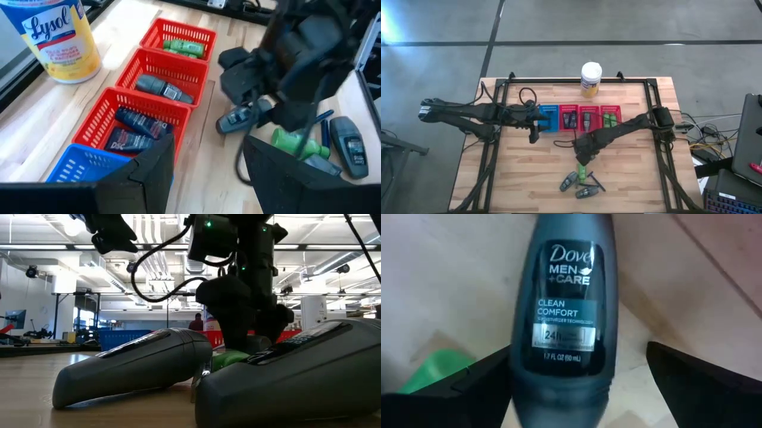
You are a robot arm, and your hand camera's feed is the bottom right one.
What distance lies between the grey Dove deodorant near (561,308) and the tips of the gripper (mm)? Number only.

42

